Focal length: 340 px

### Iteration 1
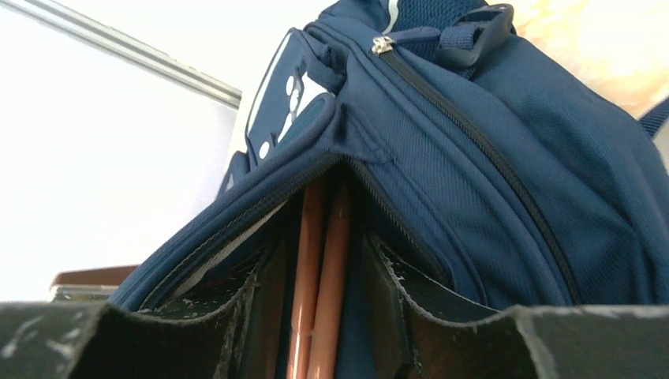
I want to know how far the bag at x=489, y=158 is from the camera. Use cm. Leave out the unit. 11.5
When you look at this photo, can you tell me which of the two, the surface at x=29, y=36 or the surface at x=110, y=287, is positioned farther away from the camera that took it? surface at x=29, y=36

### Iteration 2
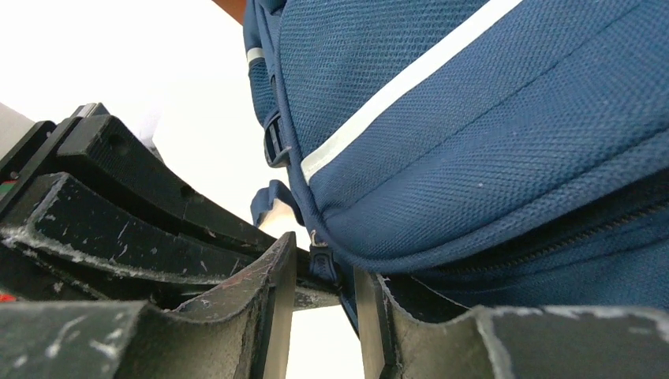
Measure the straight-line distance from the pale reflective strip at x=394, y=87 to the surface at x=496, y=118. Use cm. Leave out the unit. 3.4
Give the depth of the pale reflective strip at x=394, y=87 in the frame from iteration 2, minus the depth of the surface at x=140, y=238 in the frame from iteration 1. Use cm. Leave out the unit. -46.4
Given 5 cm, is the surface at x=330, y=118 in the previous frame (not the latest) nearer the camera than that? no
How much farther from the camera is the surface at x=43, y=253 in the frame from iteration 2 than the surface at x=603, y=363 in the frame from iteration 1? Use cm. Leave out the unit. 6.7
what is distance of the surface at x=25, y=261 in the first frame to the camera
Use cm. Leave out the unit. 47.9
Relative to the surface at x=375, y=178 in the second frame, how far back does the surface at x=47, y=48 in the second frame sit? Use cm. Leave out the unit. 32.4
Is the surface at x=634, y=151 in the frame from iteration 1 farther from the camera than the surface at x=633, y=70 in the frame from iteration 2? yes
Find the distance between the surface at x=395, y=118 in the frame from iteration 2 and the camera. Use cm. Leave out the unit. 10.8
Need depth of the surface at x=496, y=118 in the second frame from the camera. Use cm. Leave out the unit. 8.8
